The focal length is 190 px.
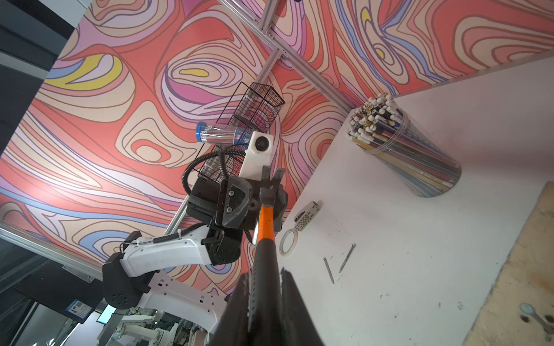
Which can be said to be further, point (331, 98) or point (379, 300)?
point (331, 98)

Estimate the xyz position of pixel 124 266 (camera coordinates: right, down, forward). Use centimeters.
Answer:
(-28.0, 17.0, 37.8)

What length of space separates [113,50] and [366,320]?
3.026ft

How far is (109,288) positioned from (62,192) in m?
0.451

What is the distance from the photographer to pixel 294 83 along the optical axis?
766mm

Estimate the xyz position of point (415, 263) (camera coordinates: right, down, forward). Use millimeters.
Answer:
(245, 140, 322)

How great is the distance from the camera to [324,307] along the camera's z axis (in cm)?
42.7

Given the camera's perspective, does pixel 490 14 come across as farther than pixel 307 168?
No

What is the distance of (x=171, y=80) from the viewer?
650mm

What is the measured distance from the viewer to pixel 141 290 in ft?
1.325

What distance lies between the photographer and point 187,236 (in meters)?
0.398

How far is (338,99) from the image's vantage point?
2.622ft

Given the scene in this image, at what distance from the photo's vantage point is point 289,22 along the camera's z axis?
62.6 centimetres

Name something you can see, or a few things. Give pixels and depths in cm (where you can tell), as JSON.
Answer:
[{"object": "nail", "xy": [536, 317]}, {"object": "tape roll", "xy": [288, 241], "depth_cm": 70.3}]

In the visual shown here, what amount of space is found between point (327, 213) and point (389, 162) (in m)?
0.288

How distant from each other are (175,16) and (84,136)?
46.2 cm

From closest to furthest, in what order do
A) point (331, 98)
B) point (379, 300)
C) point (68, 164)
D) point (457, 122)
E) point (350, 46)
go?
1. point (379, 300)
2. point (457, 122)
3. point (350, 46)
4. point (68, 164)
5. point (331, 98)

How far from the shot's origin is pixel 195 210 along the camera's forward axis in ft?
1.163
